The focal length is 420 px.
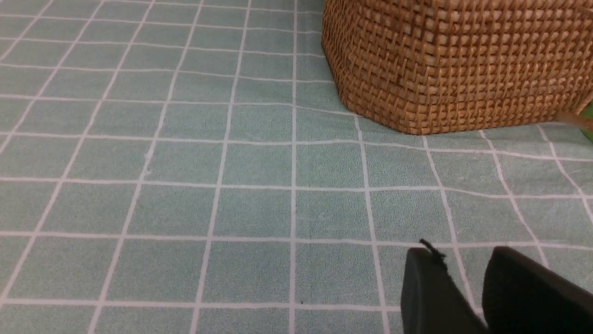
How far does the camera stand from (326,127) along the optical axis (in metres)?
0.314

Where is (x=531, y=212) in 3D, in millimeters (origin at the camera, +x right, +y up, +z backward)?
(148, -25, -267)

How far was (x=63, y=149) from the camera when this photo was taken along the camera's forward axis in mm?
284

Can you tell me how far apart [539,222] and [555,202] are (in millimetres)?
24

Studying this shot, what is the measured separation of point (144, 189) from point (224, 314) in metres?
0.100

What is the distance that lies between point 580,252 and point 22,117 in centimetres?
38.0

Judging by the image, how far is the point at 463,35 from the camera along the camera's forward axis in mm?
261

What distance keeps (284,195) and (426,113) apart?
12.0cm

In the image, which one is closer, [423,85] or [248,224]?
[248,224]

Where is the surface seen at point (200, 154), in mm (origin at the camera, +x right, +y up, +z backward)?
(-68, 12, -288)

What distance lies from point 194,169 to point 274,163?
0.174ft

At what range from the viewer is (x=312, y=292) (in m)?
0.221

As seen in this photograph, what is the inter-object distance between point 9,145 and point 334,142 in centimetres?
22.2

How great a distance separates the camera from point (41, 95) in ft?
1.058

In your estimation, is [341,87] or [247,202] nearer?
[247,202]

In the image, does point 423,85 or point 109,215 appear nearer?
point 109,215

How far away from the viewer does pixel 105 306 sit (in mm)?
211

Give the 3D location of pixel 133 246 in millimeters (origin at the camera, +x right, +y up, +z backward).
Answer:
(-93, -42, -235)

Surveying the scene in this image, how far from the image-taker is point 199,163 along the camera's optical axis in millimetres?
281

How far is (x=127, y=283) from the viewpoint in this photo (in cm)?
22.0

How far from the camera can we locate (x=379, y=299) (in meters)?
0.221

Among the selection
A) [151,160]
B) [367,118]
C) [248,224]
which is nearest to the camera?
[248,224]

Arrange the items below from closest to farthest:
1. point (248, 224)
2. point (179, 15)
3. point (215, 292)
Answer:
1. point (215, 292)
2. point (248, 224)
3. point (179, 15)
